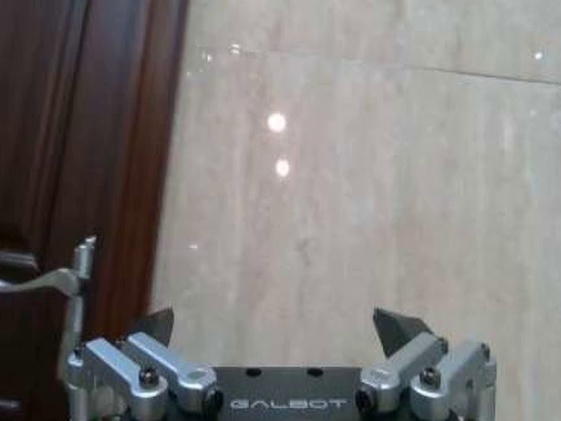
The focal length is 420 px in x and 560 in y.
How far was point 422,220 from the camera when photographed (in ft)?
1.447

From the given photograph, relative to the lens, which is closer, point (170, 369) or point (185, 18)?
point (170, 369)

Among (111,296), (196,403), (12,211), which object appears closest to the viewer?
(196,403)

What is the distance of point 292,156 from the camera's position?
1.485 ft

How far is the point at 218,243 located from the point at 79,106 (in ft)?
0.942

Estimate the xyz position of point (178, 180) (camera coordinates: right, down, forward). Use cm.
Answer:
(-11.2, -2.5, 45.0)

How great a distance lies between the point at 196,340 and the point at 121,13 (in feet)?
1.253

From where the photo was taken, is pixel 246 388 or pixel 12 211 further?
pixel 12 211

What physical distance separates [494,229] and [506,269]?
31mm

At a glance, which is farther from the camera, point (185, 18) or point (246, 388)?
point (185, 18)

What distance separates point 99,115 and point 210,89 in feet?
0.655

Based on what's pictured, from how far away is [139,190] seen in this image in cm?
43.0

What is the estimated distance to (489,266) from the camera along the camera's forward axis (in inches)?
17.06

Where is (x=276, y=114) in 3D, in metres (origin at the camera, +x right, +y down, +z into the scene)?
(-0.006, -0.080, 0.460)

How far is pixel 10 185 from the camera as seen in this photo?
0.553 m

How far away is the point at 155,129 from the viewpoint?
0.438 meters

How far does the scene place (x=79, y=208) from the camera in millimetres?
545

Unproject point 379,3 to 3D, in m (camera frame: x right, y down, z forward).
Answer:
(0.112, -0.178, 0.478)

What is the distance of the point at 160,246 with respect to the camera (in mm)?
439

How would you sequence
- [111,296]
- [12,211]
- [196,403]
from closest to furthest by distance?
[196,403]
[111,296]
[12,211]

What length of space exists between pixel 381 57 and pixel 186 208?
24.9cm

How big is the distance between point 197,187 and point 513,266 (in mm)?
327

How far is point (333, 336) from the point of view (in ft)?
1.393
